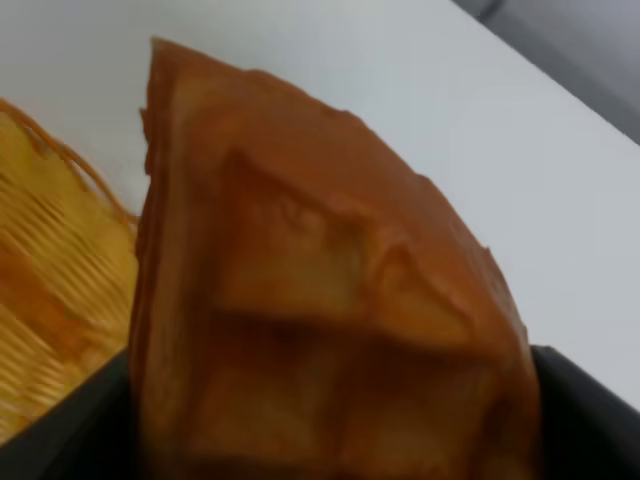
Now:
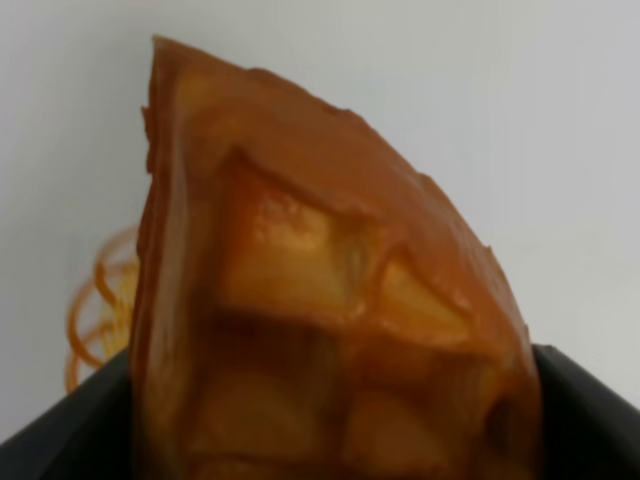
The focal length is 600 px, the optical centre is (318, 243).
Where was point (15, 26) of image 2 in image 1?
out of view
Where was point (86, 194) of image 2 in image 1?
out of view
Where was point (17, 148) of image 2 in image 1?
out of view
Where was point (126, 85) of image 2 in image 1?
out of view
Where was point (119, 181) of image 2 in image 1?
out of view
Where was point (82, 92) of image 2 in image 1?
out of view
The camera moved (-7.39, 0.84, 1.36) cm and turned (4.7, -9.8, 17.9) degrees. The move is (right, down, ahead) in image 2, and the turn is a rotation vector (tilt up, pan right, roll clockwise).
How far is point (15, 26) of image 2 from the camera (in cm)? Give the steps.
Match in image 1: out of view, so can't triangulate
Estimated depth: about 29.7 cm
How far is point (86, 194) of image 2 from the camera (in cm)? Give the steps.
Match in image 1: out of view, so can't triangulate
Estimated depth: about 27.8 cm
